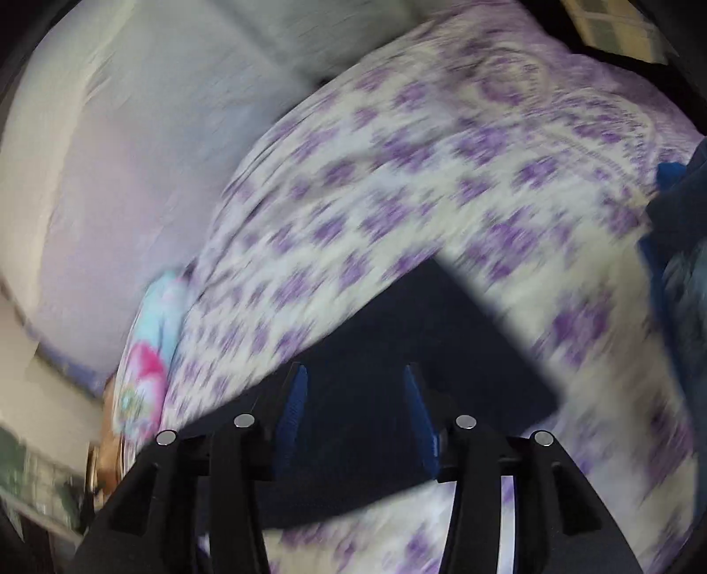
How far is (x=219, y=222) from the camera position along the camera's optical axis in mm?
487

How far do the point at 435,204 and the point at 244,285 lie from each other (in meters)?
0.34

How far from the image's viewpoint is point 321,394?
0.716ft

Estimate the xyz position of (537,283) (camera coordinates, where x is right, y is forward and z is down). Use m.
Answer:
(0.123, 0.154, -0.012)

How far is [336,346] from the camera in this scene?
0.776ft

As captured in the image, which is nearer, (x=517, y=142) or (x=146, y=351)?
(x=517, y=142)

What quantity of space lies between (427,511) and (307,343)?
19.7cm

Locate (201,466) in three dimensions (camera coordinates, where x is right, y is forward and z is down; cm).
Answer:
(-4.8, 6.3, 5.2)

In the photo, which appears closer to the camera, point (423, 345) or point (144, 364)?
point (423, 345)

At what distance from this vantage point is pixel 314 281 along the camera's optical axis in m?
0.33

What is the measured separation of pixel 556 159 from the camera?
0.597ft

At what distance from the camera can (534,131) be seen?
21.2 cm

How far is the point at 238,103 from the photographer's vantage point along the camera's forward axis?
0.35 m

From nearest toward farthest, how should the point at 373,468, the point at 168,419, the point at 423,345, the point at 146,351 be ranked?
the point at 373,468 → the point at 423,345 → the point at 168,419 → the point at 146,351

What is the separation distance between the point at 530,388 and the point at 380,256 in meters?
0.19

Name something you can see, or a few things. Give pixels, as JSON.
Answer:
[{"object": "long band", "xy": [397, 353]}]

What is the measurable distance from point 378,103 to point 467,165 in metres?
0.16

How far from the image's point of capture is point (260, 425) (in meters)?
0.08
